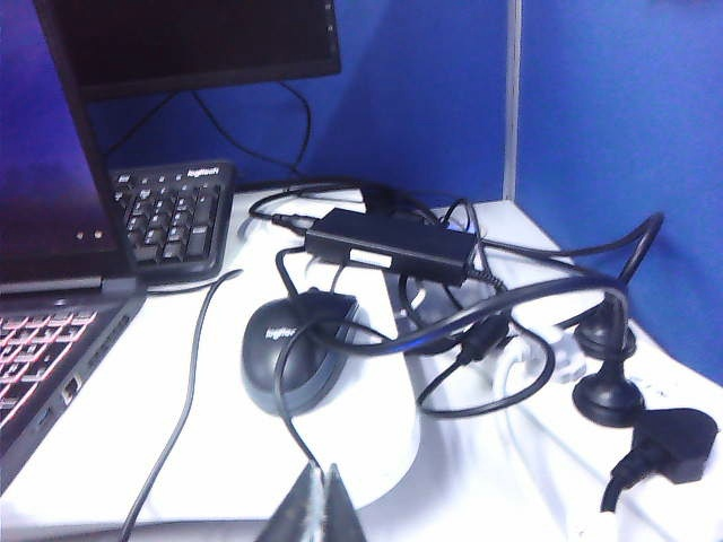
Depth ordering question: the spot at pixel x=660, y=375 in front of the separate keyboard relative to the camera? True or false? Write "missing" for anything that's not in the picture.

True.

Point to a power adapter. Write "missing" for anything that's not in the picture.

x=389, y=243

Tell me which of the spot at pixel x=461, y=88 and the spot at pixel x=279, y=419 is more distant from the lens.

The spot at pixel x=461, y=88.

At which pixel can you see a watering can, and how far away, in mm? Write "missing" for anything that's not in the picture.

missing

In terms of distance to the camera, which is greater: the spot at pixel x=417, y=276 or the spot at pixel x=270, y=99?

The spot at pixel x=270, y=99.

